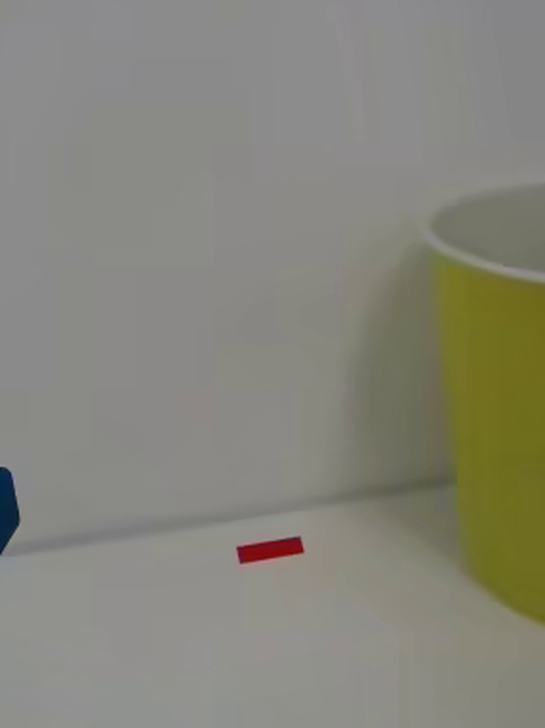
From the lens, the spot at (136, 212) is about 469 mm away.
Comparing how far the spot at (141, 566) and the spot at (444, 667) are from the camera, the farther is the spot at (141, 566).
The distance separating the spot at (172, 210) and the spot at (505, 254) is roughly 227 mm.
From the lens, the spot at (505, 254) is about 501 mm away.
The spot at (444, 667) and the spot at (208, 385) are 229 mm apart.
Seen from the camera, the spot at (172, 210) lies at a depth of 471 mm.
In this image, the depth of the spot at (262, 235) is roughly 487 mm.
